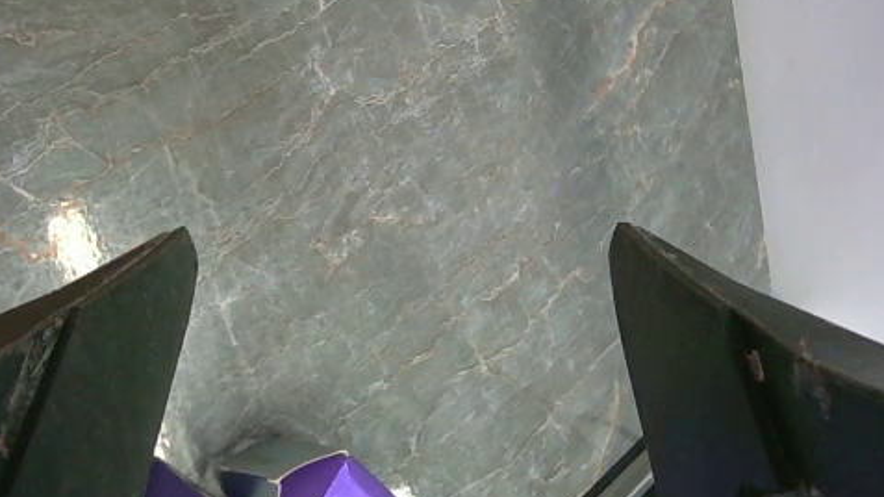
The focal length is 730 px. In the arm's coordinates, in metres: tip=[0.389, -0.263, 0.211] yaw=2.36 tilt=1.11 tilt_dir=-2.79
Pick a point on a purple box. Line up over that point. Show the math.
Purple box: pixel (306, 486)
Going straight down, the gripper lands at: (95, 228)
Gap right in the image ≈ 0.080 m
Gap up in the image ≈ -0.113 m
Image right, in the arm's axes = (cos(yaw), sin(yaw)) = (cos(2.36), sin(2.36)) = (-0.710, 0.704)
Image up, in the arm's axes = (-sin(yaw), cos(yaw)) = (-0.704, -0.710)
Move = gap right × image right + gap up × image up = 0.080 × (-0.710, 0.704) + (-0.113) × (-0.704, -0.710) = (0.023, 0.137) m
Goal = tip + move = (0.389, -0.263) + (0.023, 0.137) = (0.412, -0.126) m
Distance to move = √(0.023² + 0.137²) = 0.139 m
Lined up already (within 0.02 m)? 0.139 ≥ 0.02, so no
